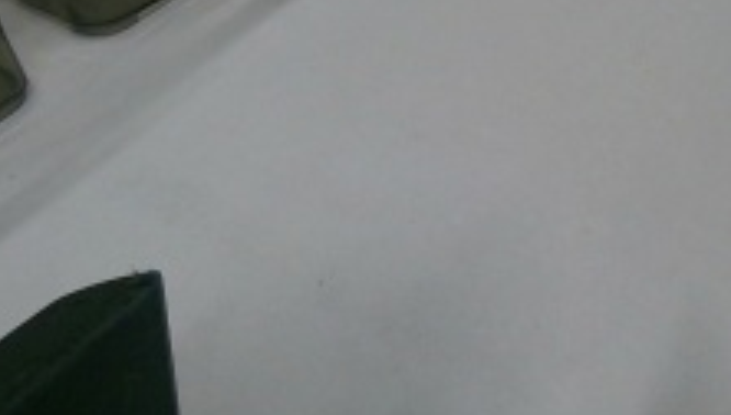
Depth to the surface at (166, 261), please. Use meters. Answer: 0.163 m
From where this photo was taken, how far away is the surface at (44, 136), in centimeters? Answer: 19.0 cm
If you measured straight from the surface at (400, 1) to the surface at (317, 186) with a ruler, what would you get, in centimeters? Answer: 8.2 cm
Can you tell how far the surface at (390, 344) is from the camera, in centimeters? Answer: 14.6 cm
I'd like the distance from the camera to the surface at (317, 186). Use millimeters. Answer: 176 mm
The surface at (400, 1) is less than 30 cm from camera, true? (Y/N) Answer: Y
